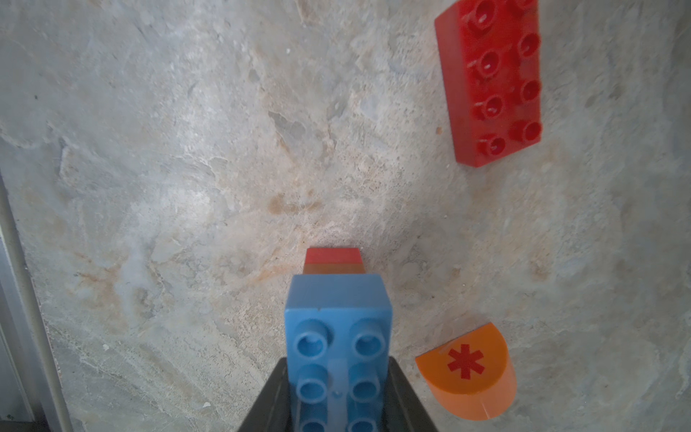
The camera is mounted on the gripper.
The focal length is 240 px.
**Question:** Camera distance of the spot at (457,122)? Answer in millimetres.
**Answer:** It's 125 mm away.

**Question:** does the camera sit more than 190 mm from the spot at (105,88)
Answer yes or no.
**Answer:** no

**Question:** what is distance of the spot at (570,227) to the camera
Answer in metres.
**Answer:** Looks like 0.162 m.

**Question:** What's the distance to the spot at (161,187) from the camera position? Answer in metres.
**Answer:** Approximately 0.132 m.

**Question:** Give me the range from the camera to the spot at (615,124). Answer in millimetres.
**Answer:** It's 141 mm away.

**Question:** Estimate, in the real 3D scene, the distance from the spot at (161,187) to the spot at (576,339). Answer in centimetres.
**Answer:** I'd say 32.2 cm.

